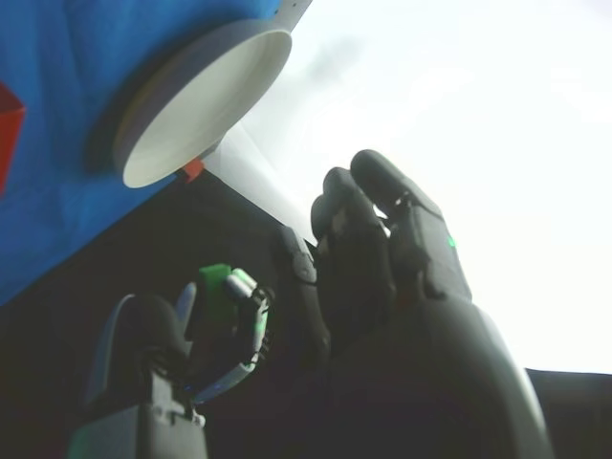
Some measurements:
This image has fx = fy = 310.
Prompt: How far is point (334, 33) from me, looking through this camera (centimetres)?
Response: 34.8 cm

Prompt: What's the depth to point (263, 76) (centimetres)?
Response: 33.7 cm

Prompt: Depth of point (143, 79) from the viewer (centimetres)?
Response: 21.1 cm

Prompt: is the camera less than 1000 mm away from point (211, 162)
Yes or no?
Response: Yes

